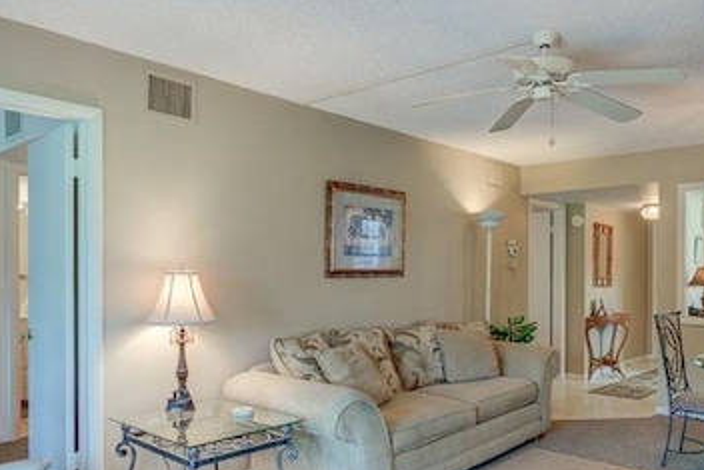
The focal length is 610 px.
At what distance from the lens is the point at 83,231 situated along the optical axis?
322 centimetres

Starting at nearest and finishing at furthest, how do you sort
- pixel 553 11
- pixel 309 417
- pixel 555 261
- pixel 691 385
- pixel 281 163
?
pixel 553 11 < pixel 309 417 < pixel 281 163 < pixel 691 385 < pixel 555 261

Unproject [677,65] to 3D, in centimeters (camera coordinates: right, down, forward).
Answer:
(177, -92, 322)

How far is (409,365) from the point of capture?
4.27 meters

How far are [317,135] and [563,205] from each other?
410 centimetres

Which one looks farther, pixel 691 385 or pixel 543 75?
pixel 691 385

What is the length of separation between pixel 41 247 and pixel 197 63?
4.33ft

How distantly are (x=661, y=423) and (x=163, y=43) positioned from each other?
471 centimetres

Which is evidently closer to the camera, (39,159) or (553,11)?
(553,11)

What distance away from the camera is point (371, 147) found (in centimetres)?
471

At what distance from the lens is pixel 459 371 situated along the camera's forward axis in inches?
170

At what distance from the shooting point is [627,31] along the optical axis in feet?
9.19

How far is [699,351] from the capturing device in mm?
5002

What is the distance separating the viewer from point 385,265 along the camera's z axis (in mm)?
4735

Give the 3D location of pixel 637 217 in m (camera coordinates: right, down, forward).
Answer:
(4.14, -0.26, 8.48)

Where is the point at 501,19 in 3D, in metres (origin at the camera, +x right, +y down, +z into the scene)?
(0.67, -0.95, 2.73)

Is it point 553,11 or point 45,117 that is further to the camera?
point 45,117

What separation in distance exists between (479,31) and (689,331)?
12.2ft

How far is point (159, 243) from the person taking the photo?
3438 millimetres

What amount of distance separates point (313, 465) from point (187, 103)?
6.98 ft

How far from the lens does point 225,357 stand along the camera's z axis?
3.69 metres

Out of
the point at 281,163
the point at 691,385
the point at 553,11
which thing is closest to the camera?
the point at 553,11

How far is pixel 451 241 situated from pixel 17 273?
3.44 m
